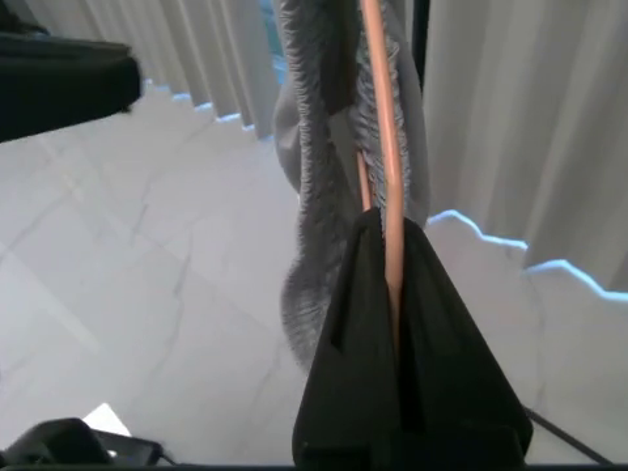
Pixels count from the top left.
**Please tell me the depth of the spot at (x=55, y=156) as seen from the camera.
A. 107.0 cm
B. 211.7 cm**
B

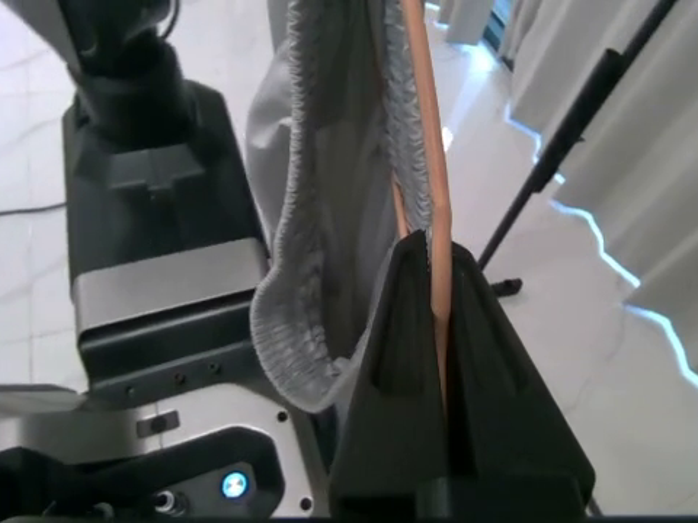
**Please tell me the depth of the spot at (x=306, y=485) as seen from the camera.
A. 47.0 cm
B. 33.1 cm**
B

